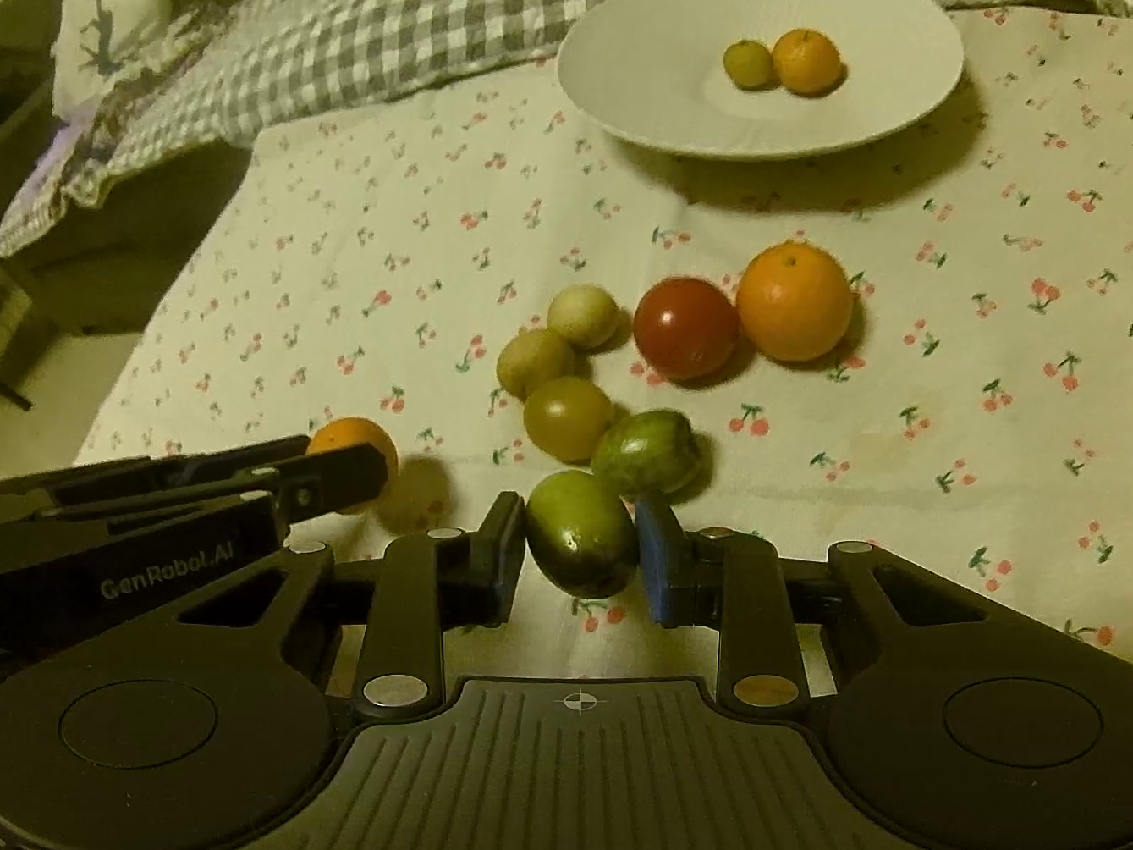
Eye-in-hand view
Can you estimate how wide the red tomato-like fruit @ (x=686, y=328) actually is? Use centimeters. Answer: About 4 cm.
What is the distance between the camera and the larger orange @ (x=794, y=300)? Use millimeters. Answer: About 193 mm.
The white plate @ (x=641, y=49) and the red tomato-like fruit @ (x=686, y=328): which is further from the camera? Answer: The white plate.
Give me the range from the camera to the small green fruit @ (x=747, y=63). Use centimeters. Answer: About 29 cm.
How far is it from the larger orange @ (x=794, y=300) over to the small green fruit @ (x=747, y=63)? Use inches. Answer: About 7 in.
